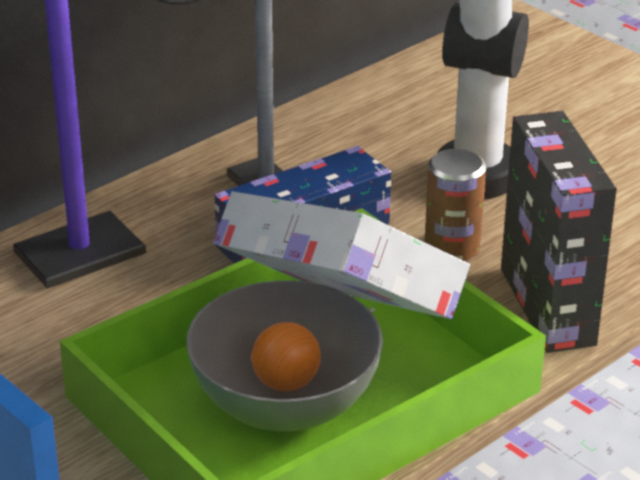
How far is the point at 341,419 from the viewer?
5.688 ft

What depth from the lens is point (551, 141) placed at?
1796 mm

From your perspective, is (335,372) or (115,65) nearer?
(335,372)

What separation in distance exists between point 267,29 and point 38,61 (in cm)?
27.5

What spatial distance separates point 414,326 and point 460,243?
13.7 cm

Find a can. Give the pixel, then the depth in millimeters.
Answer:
(455,203), 1914 millimeters

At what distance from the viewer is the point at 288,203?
167.8cm

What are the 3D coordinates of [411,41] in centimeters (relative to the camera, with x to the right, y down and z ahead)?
(13.4, -29.0, 245.5)

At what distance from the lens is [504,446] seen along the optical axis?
3021 millimetres

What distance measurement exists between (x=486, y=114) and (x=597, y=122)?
264 millimetres

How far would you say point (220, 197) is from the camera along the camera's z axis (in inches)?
76.50

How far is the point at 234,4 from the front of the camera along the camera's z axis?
2.171m

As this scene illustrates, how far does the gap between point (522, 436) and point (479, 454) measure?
0.095 metres

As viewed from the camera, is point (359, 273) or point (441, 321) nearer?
point (359, 273)

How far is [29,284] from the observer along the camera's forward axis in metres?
1.929

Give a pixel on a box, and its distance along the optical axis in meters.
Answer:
[557, 229], 1.741 meters

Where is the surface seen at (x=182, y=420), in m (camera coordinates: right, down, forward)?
(-0.142, 0.186, 1.731)

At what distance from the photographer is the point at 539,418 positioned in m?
3.085

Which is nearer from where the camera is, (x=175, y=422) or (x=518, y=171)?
(x=175, y=422)
